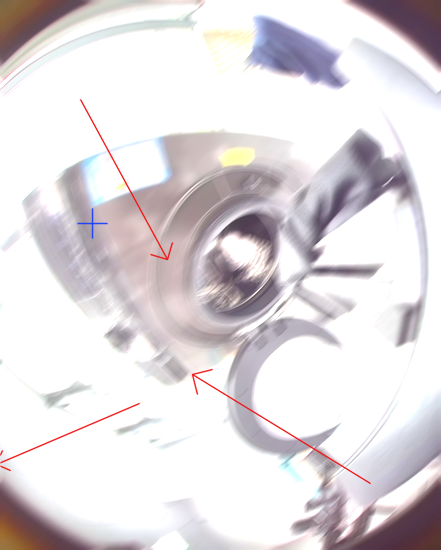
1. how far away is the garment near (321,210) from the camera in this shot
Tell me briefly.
Depth: 6.9 cm.
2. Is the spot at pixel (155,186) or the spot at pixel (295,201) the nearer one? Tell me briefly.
Closer: the spot at pixel (295,201)
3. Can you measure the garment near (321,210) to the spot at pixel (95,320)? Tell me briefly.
Roughly 33.3 cm in a straight line.
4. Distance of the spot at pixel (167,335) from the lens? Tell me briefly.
Around 29.7 cm.
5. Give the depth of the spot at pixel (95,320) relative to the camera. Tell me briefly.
21.1 cm, roughly.
